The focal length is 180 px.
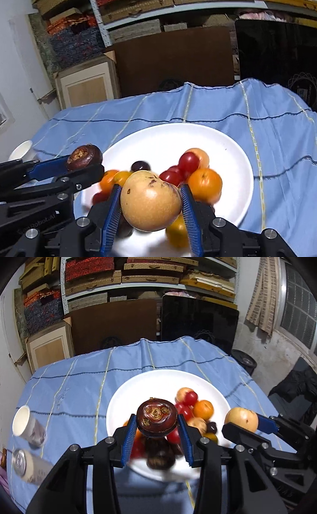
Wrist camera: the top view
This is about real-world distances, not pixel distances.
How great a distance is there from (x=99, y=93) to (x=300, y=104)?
51.72 inches

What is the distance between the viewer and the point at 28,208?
0.076 m

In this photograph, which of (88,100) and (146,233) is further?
(88,100)

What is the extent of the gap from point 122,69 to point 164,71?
0.321m

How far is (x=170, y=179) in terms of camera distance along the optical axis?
0.742 feet

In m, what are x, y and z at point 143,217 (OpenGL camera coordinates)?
(-0.009, -0.052, -0.095)

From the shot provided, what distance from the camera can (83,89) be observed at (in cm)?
136.8

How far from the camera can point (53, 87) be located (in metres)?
1.454

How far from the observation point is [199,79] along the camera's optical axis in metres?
1.197

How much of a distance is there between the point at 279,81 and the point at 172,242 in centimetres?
118.7

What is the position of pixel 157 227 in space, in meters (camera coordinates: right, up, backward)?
(0.000, -0.060, -0.096)

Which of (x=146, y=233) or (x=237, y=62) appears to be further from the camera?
(x=237, y=62)

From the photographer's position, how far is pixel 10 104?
3.440 feet

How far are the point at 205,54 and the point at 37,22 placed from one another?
1511 mm

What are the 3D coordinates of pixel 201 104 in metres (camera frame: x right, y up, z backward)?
(0.113, 0.063, -0.452)

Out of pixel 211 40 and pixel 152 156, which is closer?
pixel 152 156

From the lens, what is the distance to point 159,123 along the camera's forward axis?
1.415ft

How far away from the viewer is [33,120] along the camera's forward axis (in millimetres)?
1266

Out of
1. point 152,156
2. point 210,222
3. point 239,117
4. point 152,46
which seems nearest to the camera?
point 210,222

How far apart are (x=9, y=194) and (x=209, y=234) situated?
0.408 ft

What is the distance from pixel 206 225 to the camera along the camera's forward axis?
0.235ft

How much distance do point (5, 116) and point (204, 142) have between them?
149.1cm

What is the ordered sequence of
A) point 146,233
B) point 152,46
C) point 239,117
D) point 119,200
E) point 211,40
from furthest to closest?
point 152,46 → point 211,40 → point 239,117 → point 146,233 → point 119,200
